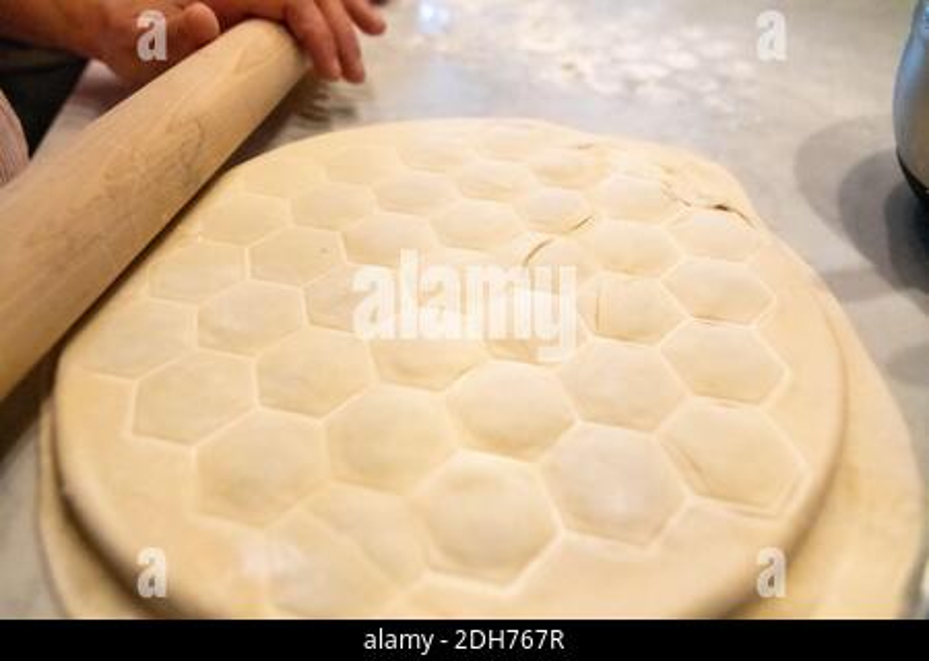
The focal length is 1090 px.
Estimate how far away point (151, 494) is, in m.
0.34
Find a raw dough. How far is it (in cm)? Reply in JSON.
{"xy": [820, 571], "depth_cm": 33.7}
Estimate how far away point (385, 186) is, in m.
0.47
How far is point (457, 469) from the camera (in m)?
0.34
